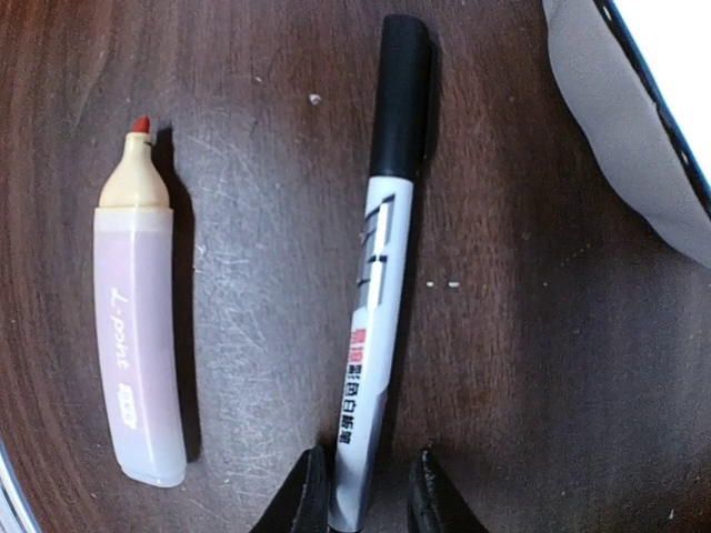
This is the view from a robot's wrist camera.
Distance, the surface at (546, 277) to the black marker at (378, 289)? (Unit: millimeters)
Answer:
45
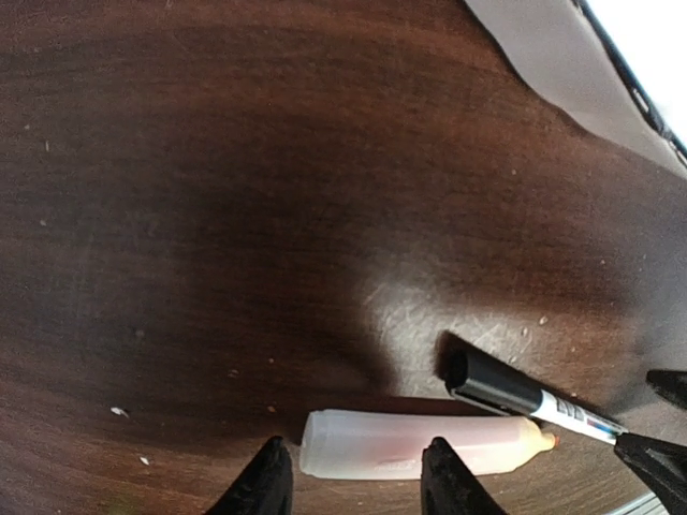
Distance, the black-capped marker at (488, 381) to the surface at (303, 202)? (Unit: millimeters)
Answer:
76
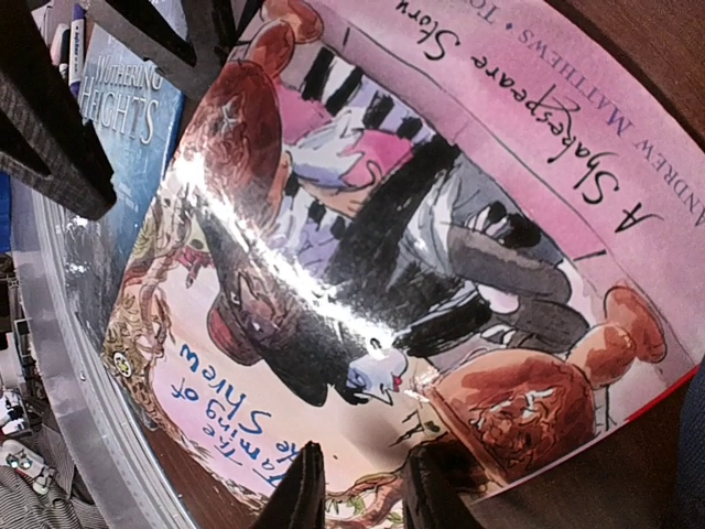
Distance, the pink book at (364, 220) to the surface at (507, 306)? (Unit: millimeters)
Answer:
36
